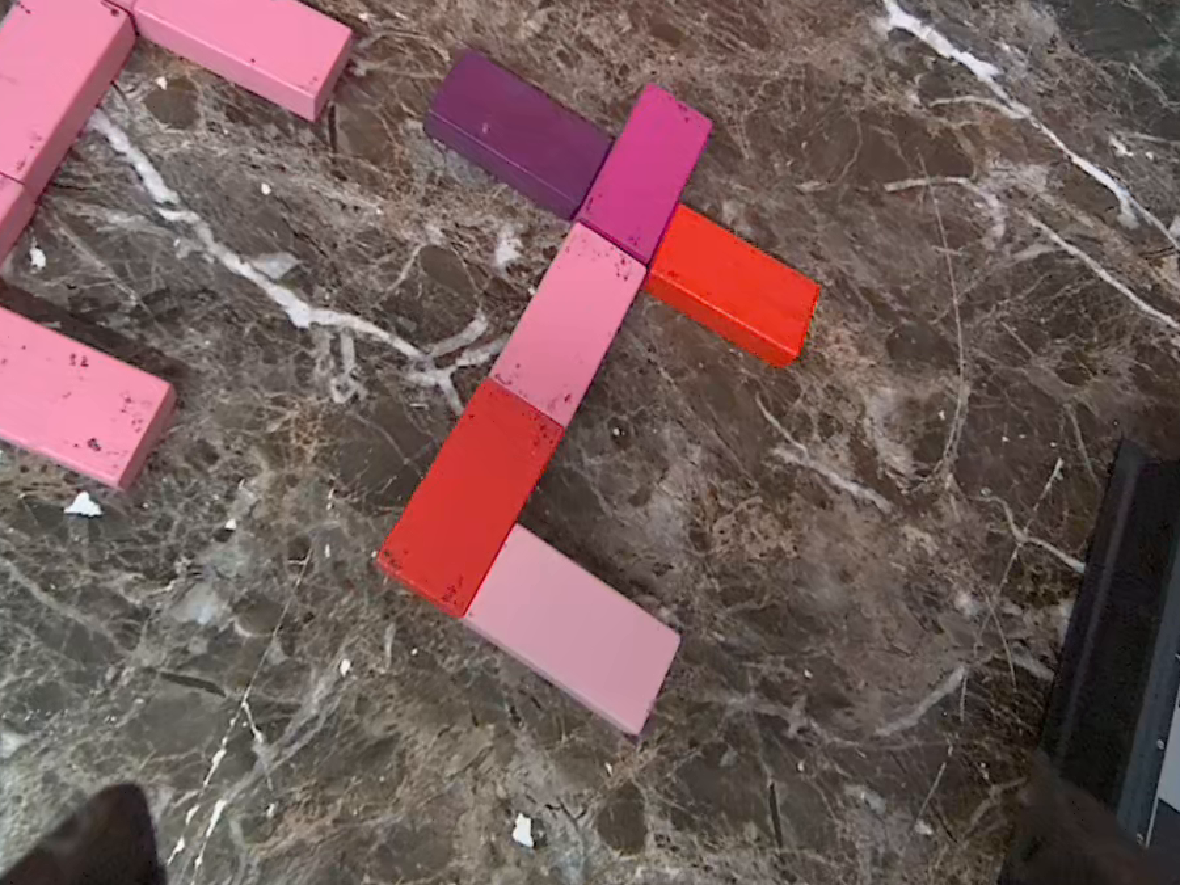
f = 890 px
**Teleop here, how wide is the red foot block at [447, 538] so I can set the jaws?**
2.9cm

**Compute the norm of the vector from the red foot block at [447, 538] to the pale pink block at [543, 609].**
3.4cm

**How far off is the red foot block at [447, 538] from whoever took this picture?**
25.7cm

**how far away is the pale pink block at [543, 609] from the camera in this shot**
25.9cm

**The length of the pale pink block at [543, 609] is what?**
5.9cm

